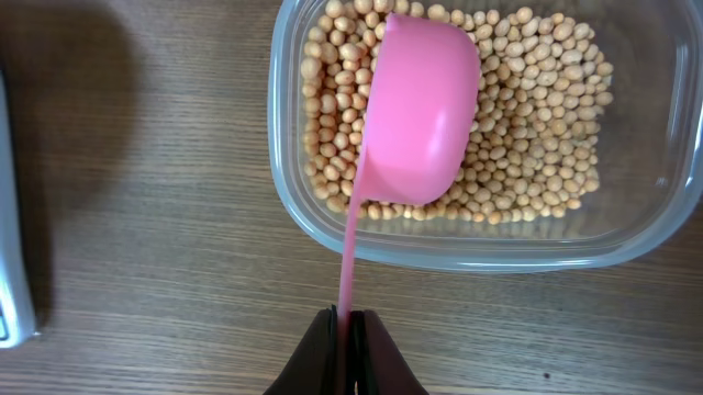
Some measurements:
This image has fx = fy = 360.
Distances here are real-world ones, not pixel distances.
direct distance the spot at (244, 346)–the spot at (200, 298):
0.040 m.
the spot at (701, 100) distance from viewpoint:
0.125 m.
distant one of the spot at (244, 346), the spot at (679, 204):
The spot at (244, 346).
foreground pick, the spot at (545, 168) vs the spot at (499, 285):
The spot at (545, 168).
